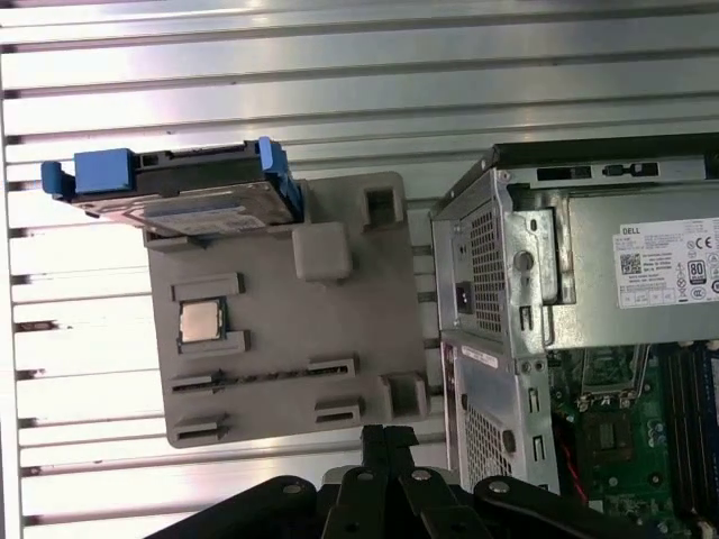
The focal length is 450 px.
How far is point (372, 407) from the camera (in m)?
0.365
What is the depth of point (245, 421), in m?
0.362
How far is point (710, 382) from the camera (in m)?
0.355
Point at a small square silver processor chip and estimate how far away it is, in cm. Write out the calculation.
Pixel: (200, 317)
Opposite edges: (179, 323), (222, 319)
Apparent size = √((222 − 179)² + (323 − 319)²) = 43 px
Actual size ≈ 3.4 cm
Depth = focal length × actual size ÷ apparent size = 450 × 3.4 ÷ 43 = 35.6 cm
